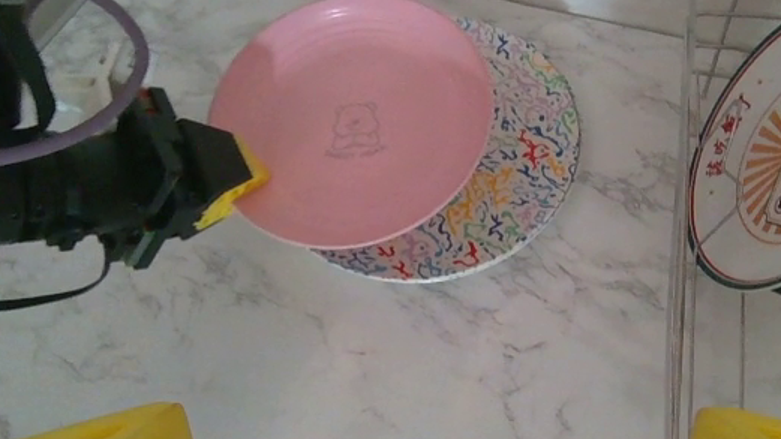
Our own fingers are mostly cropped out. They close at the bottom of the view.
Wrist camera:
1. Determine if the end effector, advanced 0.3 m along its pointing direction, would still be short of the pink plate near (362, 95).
yes
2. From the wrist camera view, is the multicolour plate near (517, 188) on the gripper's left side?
no
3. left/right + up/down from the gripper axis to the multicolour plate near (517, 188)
0.06 m right, then 0.10 m down.
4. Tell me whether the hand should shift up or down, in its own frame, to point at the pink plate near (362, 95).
Down.
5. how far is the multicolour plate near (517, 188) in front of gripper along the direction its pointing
About 0.35 m.
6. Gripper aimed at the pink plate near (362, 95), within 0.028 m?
no
